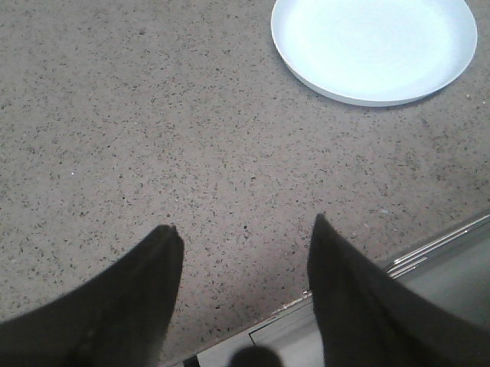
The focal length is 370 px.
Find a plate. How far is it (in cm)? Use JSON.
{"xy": [363, 53], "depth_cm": 34.9}
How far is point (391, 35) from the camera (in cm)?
35.7
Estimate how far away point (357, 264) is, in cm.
9.3
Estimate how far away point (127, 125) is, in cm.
33.0
